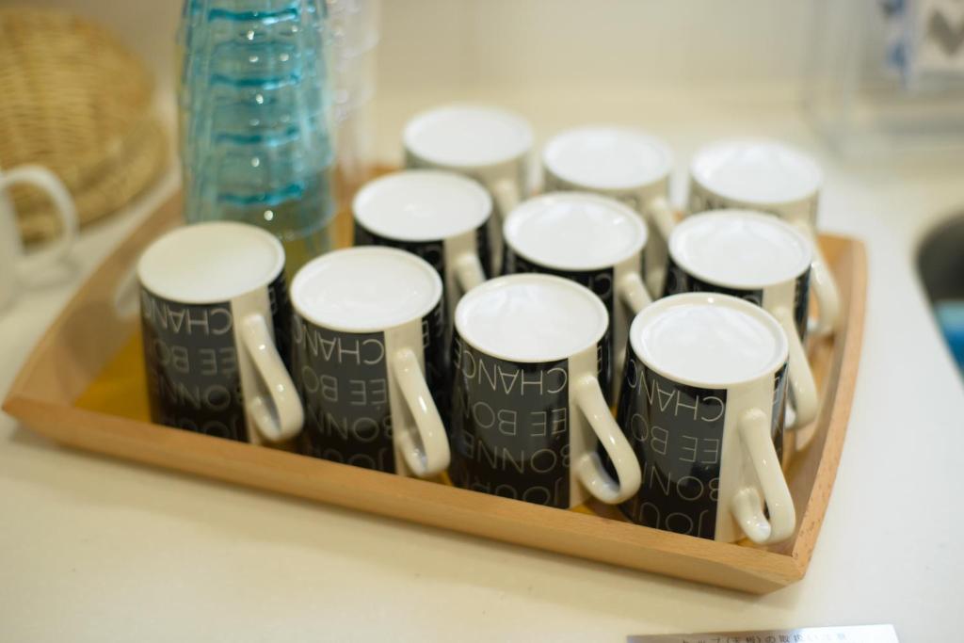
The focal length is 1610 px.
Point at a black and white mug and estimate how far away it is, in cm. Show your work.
Position in the image: (708, 418)
Opposite edges: (694, 293), (721, 539)
Apparent size = sqrt((721 - 694)^2 + (539 - 293)^2) = 247 px
Actual size: about 12.7 cm
Distance = focal length * actual size / apparent size = 1610 * 12.7 / 247 = 82.8 cm
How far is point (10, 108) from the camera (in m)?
1.081
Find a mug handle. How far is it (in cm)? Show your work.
Position in the image: (768, 485)
Opposite edges: (753, 409), (770, 543)
Apparent size = sqrt((770 - 753)^2 + (543 - 409)^2) = 135 px
Actual size: about 6.8 cm
Distance = focal length * actual size / apparent size = 1610 * 6.8 / 135 = 81.1 cm
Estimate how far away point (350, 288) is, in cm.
88.3
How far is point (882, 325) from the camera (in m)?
1.034
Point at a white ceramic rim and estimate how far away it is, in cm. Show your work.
Position in the image: (711, 299)
Opposite edges: (630, 327), (788, 345)
Apparent size = sqrt((788 - 630)^2 + (345 - 327)^2) = 159 px
Actual size: about 8.4 cm
Distance = focal length * actual size / apparent size = 1610 * 8.4 / 159 = 85.1 cm
